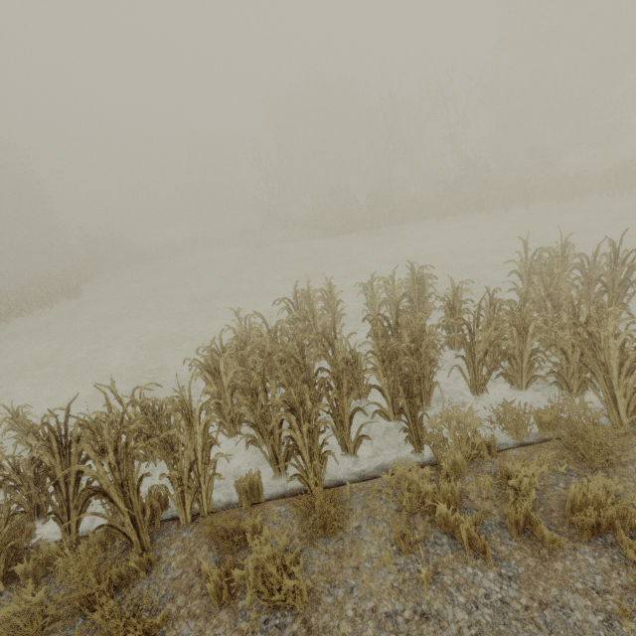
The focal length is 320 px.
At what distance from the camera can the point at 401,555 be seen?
324cm

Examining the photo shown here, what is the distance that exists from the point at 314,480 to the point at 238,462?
220 cm

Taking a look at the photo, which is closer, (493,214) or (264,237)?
(493,214)

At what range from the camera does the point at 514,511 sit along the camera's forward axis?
10.1 ft

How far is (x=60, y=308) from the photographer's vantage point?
21484 millimetres

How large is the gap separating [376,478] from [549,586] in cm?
201

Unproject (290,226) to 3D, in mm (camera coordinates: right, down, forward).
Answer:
(-2562, -8618, 29812)

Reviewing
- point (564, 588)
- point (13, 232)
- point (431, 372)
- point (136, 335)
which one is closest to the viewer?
point (564, 588)

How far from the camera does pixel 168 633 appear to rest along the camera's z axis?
301cm

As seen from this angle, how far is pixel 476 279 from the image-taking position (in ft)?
37.7

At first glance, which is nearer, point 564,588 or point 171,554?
point 564,588

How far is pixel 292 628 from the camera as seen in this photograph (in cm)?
286

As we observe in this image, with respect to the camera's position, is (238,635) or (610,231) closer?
(238,635)

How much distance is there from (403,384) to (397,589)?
243cm

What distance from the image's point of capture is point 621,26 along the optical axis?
28.5m

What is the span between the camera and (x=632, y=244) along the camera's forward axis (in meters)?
11.5

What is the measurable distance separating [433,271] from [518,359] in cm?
864

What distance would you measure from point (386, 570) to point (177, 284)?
71.7ft

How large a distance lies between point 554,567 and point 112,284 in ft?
103

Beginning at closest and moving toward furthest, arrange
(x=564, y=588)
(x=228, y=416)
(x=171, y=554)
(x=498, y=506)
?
(x=564, y=588) < (x=498, y=506) < (x=171, y=554) < (x=228, y=416)

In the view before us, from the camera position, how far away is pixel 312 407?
13.5ft

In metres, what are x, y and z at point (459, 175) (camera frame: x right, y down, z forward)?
(12.27, -12.36, 27.56)
